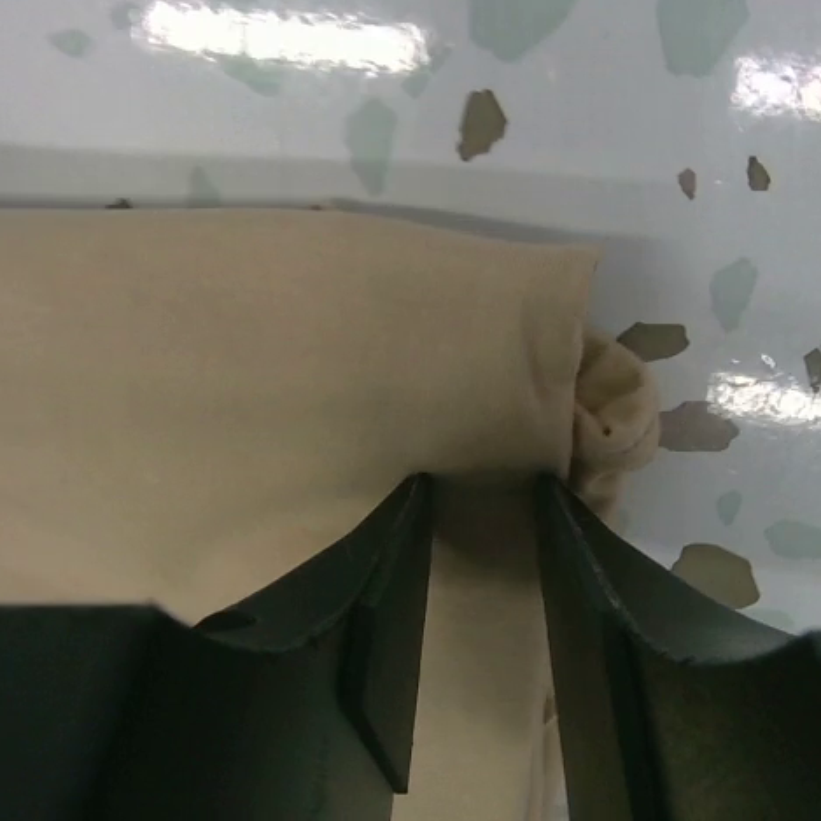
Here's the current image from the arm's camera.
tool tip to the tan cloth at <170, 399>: 6.9 centimeters.
